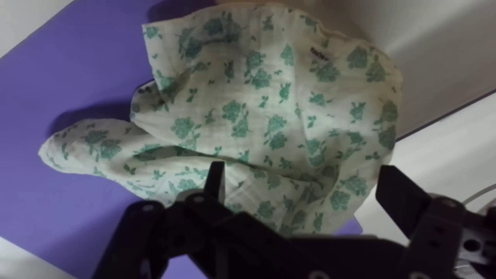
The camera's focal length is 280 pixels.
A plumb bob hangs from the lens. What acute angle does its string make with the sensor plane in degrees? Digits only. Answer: 60
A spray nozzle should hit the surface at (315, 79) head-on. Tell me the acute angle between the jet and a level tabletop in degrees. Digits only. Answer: 52
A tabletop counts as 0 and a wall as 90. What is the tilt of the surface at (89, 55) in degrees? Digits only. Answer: 0
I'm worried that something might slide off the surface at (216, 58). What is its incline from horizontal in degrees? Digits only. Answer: 41
